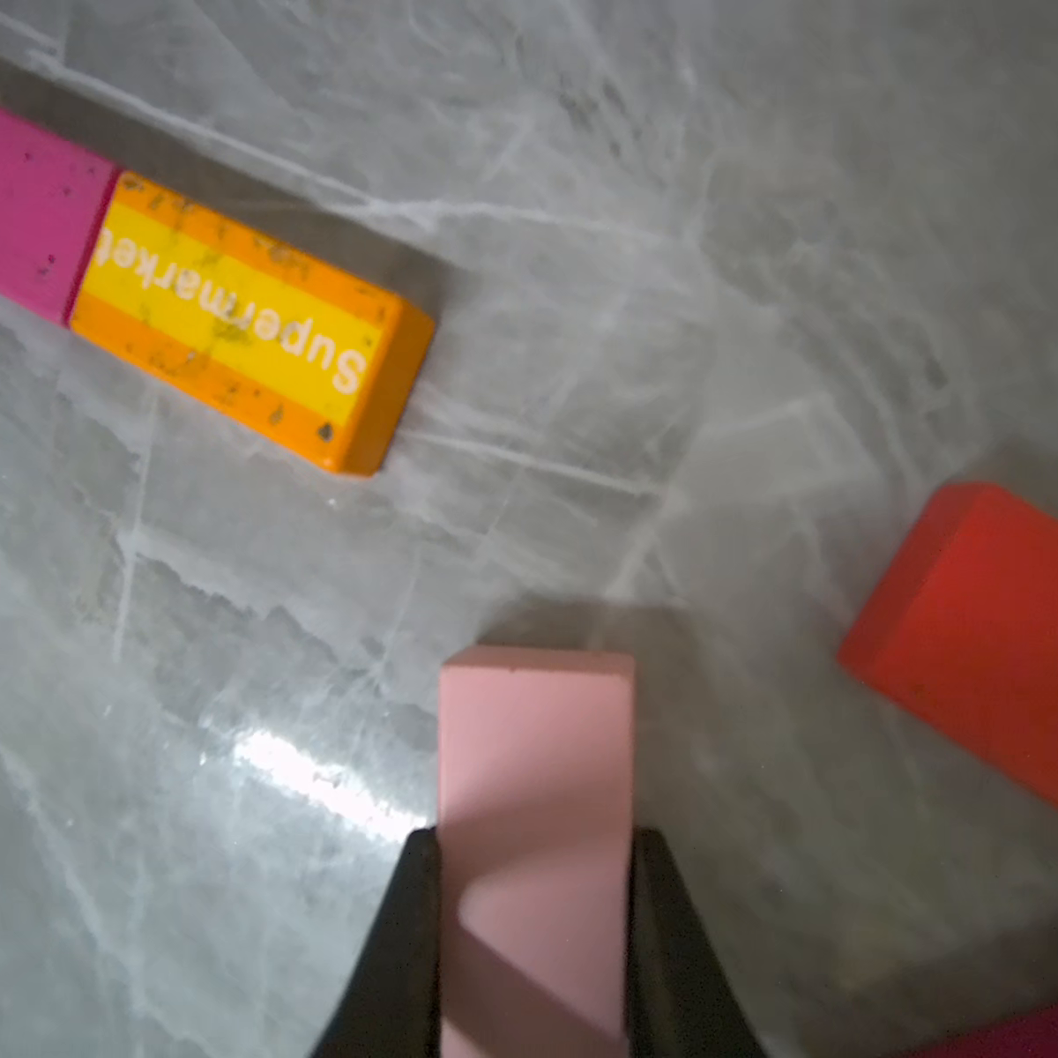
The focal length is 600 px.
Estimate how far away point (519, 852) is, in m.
0.088
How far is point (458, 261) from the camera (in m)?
0.105
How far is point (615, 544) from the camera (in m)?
0.101
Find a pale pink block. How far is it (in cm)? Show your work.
Position in the image: (534, 711)
Edge pixels: (442, 851), (630, 854)
Apparent size = √((630 − 442)² + (854 − 851)²) = 188 px
Actual size ≈ 2.8 cm
Depth = focal length × actual size ÷ apparent size = 600 × 2.8 ÷ 188 = 8.9 cm
